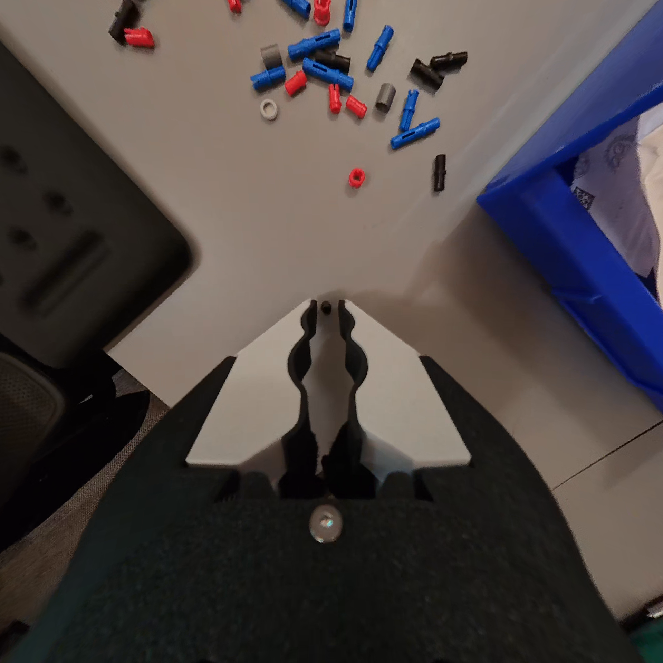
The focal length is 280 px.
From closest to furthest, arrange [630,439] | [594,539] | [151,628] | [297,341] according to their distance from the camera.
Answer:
[151,628] < [297,341] < [630,439] < [594,539]

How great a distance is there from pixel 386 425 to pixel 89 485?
4.471 feet

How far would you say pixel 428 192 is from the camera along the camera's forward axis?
147mm

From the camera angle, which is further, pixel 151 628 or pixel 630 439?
pixel 630 439

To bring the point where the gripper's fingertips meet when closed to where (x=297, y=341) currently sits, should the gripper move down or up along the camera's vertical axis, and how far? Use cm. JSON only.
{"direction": "down", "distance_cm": 1.9}

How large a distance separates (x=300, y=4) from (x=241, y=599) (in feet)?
0.641

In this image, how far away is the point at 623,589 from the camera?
247 millimetres

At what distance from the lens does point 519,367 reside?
179mm

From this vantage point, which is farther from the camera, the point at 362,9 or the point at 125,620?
the point at 362,9

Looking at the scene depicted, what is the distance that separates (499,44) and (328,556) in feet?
0.684

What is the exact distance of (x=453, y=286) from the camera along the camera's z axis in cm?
16.2

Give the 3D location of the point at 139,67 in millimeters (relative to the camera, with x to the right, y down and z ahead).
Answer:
(-87, -119, 126)

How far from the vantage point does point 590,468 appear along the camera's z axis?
0.206m

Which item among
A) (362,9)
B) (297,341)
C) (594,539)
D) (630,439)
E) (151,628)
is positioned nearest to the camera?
(151,628)

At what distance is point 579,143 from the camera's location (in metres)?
0.078

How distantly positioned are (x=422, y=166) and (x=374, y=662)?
17.3cm

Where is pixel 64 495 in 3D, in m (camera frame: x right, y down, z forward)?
(-0.483, 0.296, 0.502)

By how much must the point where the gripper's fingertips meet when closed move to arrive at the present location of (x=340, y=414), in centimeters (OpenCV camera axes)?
(0.7, 6.9, 2.9)

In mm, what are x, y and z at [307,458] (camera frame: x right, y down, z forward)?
(-16, 86, 188)

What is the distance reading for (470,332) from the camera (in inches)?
6.72

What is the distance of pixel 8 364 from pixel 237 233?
0.615 ft

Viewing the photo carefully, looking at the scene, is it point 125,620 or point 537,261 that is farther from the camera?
point 537,261

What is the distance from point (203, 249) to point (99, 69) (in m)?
0.086

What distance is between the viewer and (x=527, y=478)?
2.37 inches

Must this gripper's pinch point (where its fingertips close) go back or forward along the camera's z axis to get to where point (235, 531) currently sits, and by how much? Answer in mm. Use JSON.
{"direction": "back", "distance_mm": 104}

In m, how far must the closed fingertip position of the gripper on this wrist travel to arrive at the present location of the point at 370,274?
0.029

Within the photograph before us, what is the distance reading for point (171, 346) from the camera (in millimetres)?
161
